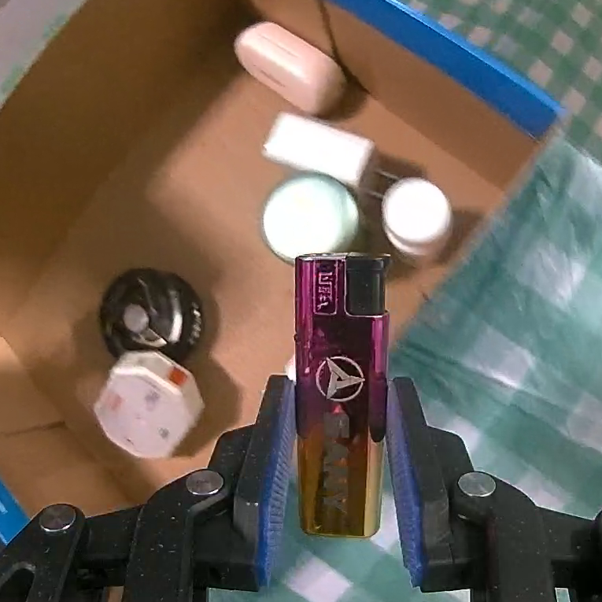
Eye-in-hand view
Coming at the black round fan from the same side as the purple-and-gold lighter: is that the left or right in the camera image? right
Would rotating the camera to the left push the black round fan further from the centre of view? no
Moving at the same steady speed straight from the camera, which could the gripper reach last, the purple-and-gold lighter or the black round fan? the black round fan
